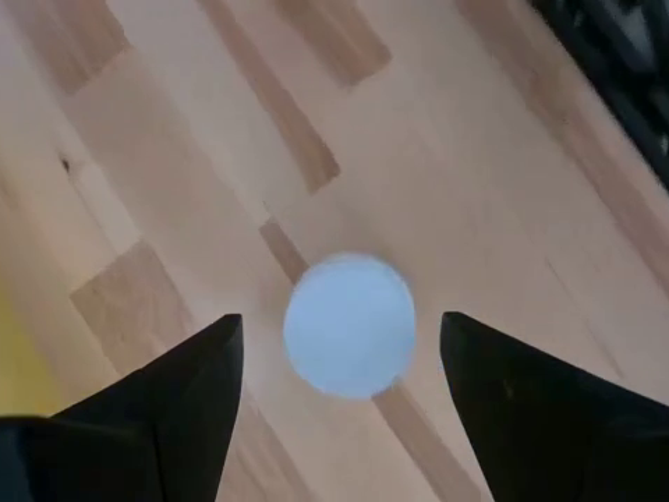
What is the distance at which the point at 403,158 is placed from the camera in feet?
0.609

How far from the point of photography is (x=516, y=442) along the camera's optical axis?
76 millimetres

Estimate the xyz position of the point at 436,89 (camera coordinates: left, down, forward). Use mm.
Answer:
(-41, -64, 184)

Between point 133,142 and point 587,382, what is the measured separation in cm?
18.9

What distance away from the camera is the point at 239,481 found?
19.5 cm

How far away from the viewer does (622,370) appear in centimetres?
18.3

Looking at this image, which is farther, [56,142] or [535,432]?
[56,142]

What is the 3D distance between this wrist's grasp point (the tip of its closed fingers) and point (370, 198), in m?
0.089

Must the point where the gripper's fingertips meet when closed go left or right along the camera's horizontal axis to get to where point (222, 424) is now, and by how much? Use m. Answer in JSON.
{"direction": "left", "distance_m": 0.025}

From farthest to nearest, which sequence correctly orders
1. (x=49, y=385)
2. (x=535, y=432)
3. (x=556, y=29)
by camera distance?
(x=49, y=385), (x=556, y=29), (x=535, y=432)

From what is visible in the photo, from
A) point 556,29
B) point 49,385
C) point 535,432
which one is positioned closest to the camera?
point 535,432

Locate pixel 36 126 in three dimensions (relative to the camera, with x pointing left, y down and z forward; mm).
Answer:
(135, -57, 196)

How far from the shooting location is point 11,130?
0.197m

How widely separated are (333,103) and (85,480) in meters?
0.168

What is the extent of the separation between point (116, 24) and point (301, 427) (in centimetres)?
19.3

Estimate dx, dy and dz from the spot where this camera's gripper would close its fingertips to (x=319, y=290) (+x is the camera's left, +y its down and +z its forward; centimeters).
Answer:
(0.7, -1.0, 1.0)

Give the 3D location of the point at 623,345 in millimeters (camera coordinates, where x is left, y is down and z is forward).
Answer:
(-113, 37, 183)

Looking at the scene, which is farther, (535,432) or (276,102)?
(276,102)

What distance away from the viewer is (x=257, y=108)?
189 millimetres

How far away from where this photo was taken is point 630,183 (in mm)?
180

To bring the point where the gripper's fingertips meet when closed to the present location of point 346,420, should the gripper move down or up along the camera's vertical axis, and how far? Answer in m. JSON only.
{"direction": "down", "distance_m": 0.052}

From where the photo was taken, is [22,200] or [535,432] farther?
[22,200]

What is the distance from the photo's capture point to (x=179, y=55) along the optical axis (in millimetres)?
190

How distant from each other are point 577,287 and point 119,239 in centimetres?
19.3

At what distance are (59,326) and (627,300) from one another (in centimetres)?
24.2

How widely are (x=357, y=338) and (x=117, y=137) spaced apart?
5.73 inches

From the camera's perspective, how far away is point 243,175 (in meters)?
0.190
